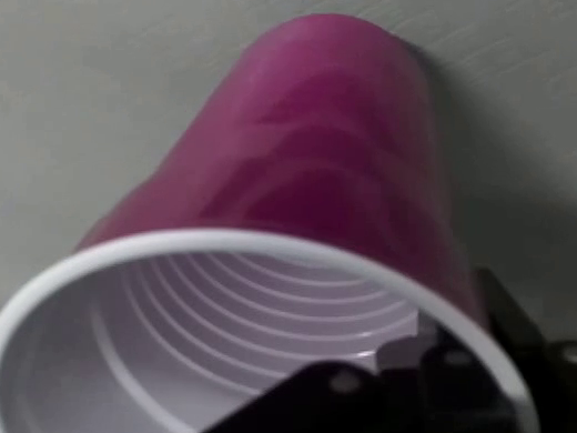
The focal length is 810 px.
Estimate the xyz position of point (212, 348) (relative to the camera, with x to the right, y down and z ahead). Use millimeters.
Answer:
(-18, 31, 192)

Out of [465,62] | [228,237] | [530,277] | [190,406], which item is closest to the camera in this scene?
[228,237]

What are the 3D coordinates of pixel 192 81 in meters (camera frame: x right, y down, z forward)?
(-0.028, -0.040, 0.242)

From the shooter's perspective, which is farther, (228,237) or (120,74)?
(120,74)

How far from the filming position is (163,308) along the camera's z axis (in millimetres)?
186

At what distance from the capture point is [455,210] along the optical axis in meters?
0.248

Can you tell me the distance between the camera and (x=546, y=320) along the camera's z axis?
259 millimetres

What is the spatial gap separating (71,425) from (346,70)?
0.095 meters

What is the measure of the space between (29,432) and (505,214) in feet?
0.512

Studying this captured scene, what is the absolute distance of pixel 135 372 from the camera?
17.5cm

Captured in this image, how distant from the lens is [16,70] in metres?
0.247

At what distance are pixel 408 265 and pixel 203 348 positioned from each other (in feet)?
0.287

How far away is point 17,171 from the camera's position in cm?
26.1

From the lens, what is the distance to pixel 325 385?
0.118m

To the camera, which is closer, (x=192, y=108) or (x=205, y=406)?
(x=205, y=406)

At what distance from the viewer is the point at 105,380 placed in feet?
0.551

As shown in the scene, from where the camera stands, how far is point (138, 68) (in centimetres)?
24.2

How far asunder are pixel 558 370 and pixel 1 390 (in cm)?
9.1

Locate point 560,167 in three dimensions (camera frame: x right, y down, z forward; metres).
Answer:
(0.081, -0.015, 0.239)

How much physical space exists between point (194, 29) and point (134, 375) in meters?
0.107

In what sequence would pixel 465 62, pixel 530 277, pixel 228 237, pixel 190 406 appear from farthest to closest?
1. pixel 530 277
2. pixel 465 62
3. pixel 190 406
4. pixel 228 237

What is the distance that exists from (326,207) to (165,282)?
7.9 centimetres

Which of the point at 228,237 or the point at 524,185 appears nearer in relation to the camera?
the point at 228,237
